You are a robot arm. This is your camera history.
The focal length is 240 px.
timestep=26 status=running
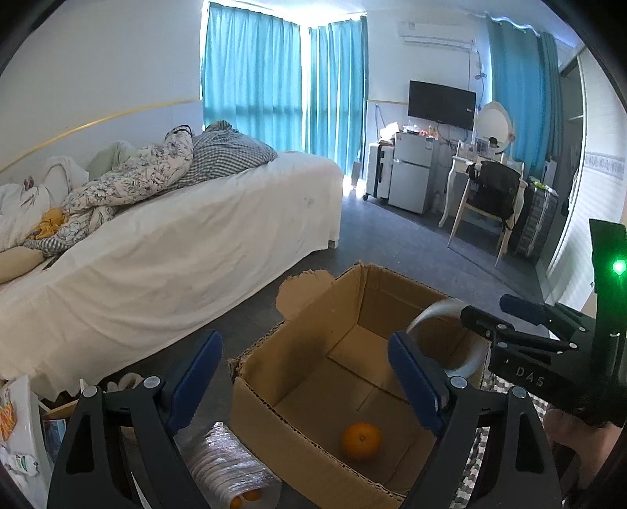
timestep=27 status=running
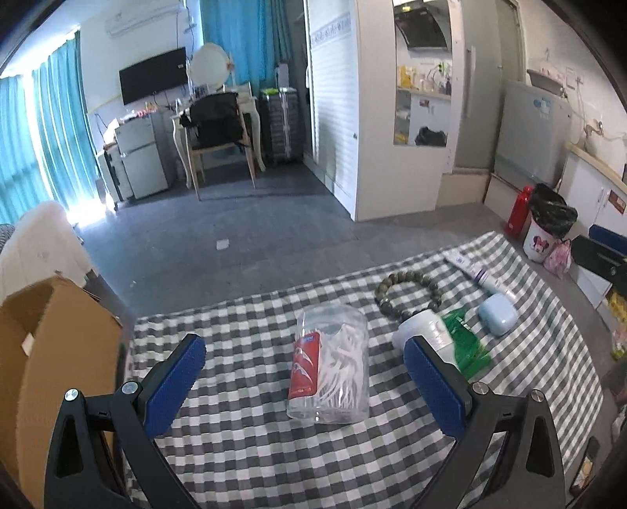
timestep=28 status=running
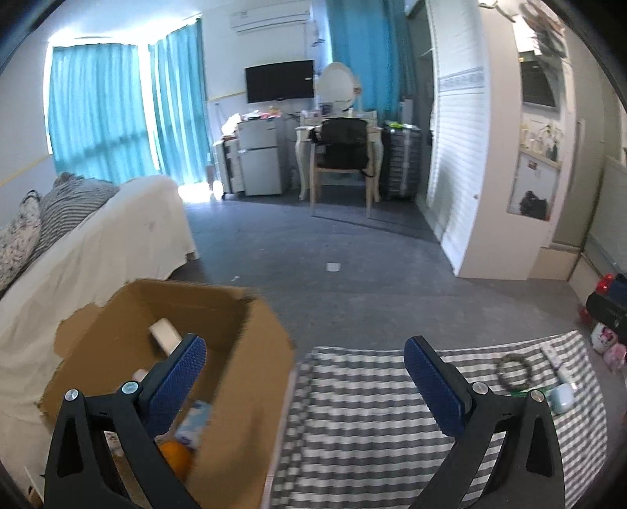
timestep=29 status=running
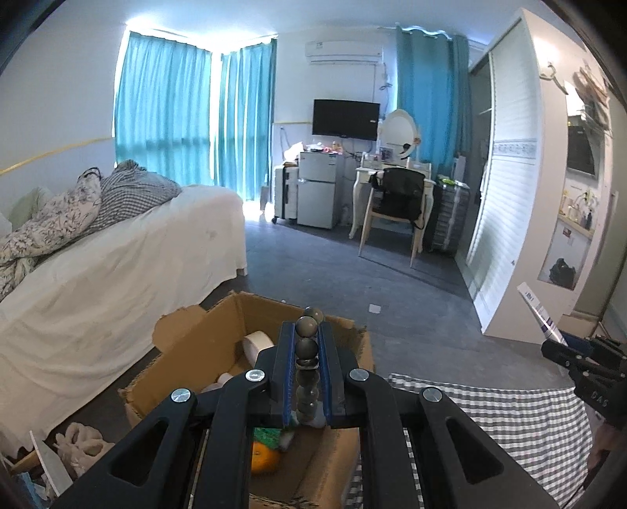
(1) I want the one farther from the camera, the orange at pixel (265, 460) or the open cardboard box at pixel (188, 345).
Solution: the open cardboard box
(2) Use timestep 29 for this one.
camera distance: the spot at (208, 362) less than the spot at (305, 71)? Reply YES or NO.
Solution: YES
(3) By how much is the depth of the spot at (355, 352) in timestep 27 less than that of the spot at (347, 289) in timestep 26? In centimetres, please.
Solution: 21.5 cm
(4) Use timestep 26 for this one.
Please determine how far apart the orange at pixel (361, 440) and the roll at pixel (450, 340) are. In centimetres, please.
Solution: approximately 20.6 cm
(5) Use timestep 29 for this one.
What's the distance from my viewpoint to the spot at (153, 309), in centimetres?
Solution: approximately 90.1 cm
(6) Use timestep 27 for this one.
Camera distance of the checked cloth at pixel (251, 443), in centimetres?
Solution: approximately 15.8 cm
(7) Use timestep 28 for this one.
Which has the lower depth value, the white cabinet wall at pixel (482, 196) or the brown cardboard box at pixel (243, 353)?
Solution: the brown cardboard box
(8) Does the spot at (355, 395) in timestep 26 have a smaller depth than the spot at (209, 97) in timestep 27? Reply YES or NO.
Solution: YES
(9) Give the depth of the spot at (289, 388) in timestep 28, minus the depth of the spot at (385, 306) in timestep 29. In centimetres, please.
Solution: -112.3 cm
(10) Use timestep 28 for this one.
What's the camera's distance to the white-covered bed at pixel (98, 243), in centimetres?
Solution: approximately 73.3 cm
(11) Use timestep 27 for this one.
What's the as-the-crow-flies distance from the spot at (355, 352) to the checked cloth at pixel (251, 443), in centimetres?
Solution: approximately 11.6 cm
